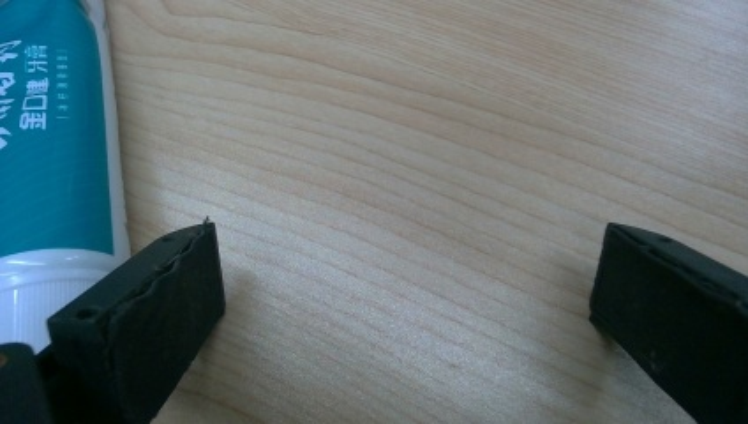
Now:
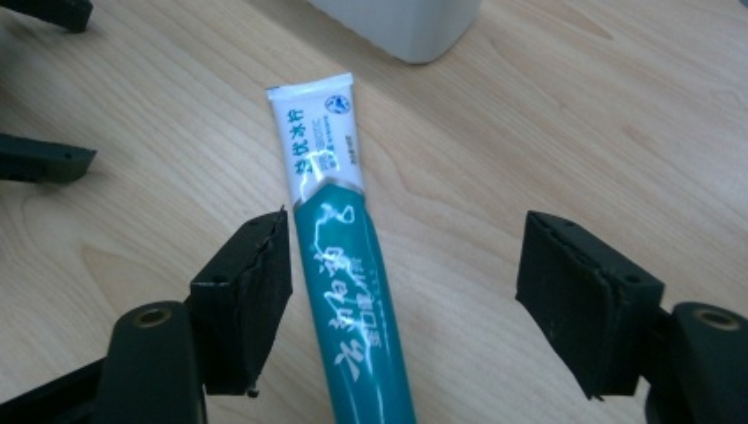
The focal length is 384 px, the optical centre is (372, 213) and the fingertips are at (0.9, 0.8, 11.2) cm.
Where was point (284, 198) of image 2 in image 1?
out of view
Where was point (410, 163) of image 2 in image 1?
out of view
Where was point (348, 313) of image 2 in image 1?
[7, 102]
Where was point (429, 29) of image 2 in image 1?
out of view
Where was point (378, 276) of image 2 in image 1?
[73, 63]
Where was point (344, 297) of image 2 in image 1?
[9, 88]
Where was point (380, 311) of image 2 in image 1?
[60, 94]
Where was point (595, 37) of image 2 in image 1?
out of view
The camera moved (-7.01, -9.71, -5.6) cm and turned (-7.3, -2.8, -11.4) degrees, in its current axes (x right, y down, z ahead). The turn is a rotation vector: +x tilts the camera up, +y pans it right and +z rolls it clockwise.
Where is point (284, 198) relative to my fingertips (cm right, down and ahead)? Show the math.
Same point in image 1: out of view, so can't triangulate
Depth ≈ 19.0 cm
Right of the camera = (x - centre x) × depth / focal length = (284 - 372) × 19.0 / 384 = -4.4 cm
Down from the camera = (y - centre y) × depth / focal length = (198 - 213) × 19.0 / 384 = -0.7 cm
Offset = (right, down, depth) - fingertips = (-4.4, -0.7, 19.0) - (0.9, 0.8, 11.2) = (-5.3, -1.5, 7.8) cm
Between the fingers? no
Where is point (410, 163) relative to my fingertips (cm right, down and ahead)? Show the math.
Same point in image 1: out of view, so can't triangulate
Depth ≈ 19.9 cm
Right of the camera = (x - centre x) × depth / focal length = (410 - 372) × 19.9 / 384 = 2.0 cm
Down from the camera = (y - centre y) × depth / focal length = (163 - 213) × 19.9 / 384 = -2.6 cm
Offset = (right, down, depth) - fingertips = (2.0, -2.6, 19.9) - (0.9, 0.8, 11.2) = (1.1, -3.4, 8.7) cm
Between the fingers? no
